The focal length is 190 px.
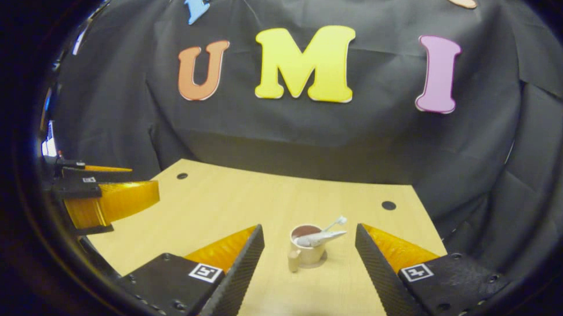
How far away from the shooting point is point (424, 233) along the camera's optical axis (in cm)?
37.3

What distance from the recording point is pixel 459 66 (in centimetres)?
31.3

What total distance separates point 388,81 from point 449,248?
978 mm

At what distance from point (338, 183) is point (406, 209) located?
0.274 m

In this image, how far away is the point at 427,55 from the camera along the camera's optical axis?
354mm

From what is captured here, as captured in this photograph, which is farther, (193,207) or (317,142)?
(317,142)

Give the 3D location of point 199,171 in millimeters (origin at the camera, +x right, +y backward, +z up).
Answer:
(-363, -763, -71)

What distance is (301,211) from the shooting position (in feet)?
1.757

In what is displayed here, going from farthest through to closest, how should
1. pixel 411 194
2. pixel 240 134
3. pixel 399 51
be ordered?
pixel 240 134 > pixel 411 194 > pixel 399 51

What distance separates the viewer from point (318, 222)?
19.21 inches

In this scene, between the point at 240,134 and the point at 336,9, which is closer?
the point at 336,9

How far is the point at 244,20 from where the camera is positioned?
54.8 centimetres

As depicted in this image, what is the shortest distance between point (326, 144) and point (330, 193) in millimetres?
195

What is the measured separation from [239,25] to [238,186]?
73.5 cm

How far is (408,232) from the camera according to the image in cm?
39.3

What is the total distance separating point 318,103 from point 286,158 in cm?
26.2

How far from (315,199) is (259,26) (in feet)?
2.468

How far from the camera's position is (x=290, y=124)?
66.0cm

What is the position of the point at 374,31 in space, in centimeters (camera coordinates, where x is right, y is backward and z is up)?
(27.7, -40.5, 46.1)

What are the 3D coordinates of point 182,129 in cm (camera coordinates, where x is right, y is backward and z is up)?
(-52.2, -85.8, 15.6)

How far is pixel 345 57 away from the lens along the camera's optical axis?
0.481 m

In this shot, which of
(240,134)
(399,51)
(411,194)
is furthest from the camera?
(240,134)

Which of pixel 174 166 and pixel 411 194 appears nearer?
pixel 411 194
